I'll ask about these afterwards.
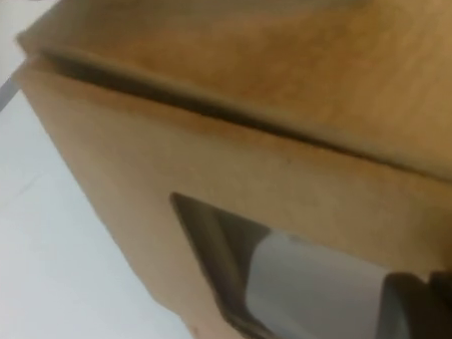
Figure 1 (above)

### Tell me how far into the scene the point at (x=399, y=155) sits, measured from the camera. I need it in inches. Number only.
4.8

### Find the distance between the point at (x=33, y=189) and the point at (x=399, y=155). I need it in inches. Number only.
20.6

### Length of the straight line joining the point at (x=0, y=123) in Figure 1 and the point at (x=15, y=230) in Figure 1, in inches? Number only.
7.3

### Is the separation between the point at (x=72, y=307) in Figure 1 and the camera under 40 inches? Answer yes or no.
Yes.

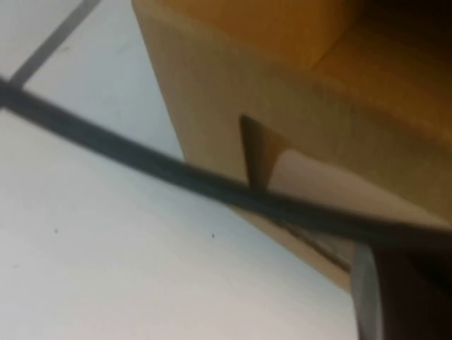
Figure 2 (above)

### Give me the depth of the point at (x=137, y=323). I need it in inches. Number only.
15.6

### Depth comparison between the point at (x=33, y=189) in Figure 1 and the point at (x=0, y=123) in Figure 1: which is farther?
point at (x=0, y=123) in Figure 1

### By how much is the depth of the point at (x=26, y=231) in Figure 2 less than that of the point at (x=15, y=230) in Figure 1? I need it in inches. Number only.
3.5

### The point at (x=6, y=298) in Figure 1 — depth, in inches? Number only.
19.7

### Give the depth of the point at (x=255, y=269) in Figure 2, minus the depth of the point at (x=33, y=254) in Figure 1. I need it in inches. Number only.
-4.9

